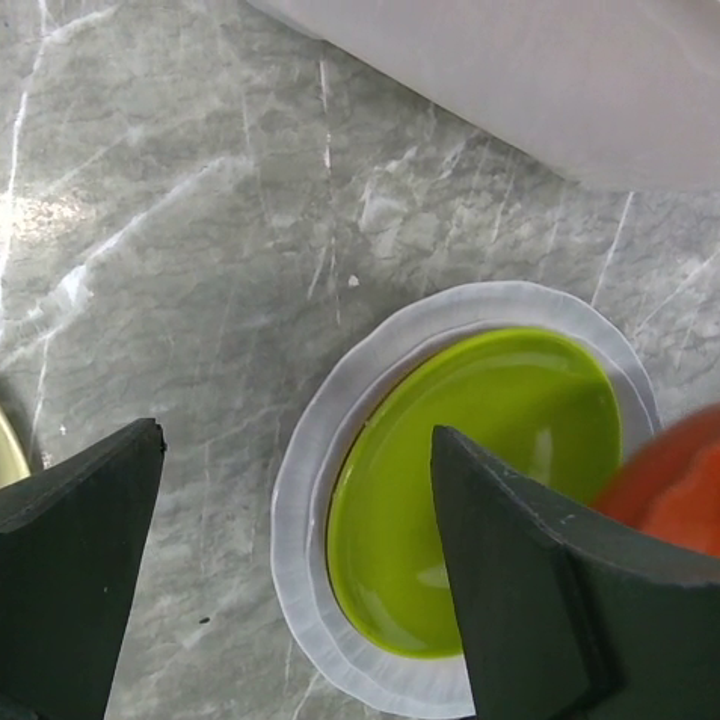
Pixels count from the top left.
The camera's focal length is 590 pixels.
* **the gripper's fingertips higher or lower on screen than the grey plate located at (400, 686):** Higher.
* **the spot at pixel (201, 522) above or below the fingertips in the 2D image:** Below.
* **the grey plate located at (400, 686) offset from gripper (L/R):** Right 0.043 m.
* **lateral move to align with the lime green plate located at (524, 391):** Right 0.089 m.
